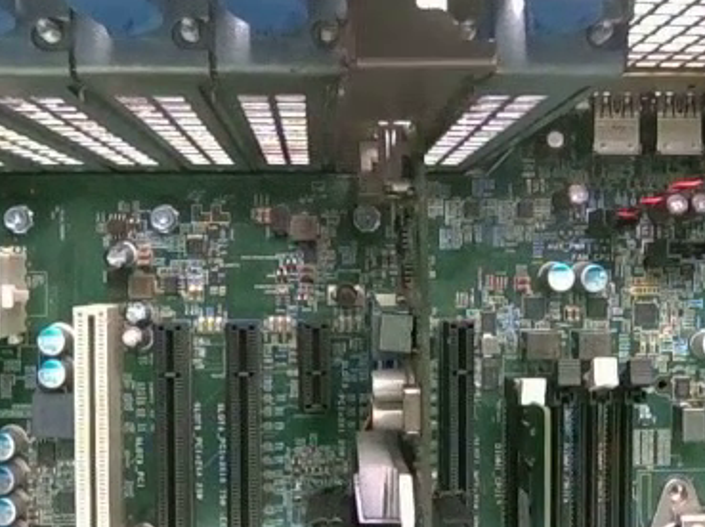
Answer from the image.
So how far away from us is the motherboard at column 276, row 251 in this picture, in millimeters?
approx. 220 mm
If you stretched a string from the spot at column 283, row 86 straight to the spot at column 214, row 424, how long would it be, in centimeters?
approx. 12.6 cm
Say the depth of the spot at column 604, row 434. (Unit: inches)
approx. 8.6 in
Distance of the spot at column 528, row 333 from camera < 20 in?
yep
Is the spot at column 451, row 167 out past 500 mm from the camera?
nope
